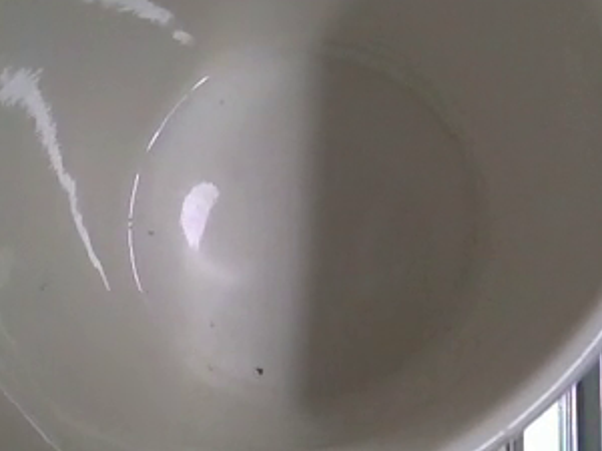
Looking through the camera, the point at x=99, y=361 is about 0.10 meters away.
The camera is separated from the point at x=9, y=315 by 0.09 meters.
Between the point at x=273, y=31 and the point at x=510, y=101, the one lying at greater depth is the point at x=273, y=31.
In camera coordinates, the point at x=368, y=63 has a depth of 0.12 meters.
